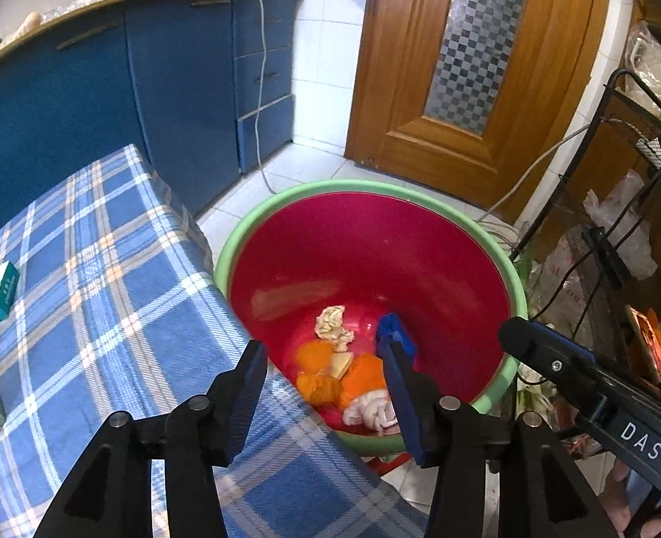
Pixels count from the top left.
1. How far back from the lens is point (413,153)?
42.4 in
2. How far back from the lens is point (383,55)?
32.0 in
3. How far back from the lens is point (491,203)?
43.3 in
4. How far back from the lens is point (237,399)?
3.1 in
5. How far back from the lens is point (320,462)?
4.2 in
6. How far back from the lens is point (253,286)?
10.0 in
